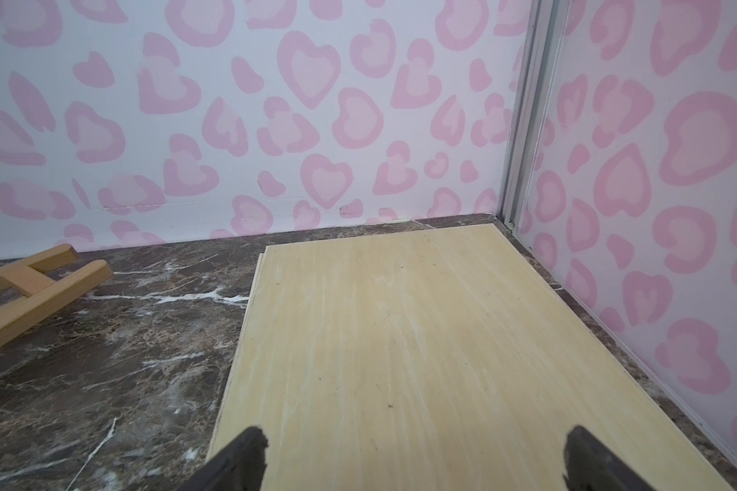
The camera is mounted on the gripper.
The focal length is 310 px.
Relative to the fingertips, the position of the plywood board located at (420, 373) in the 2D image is higher.
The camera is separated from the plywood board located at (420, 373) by 9 inches.
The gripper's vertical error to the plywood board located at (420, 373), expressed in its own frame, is 3 inches down.
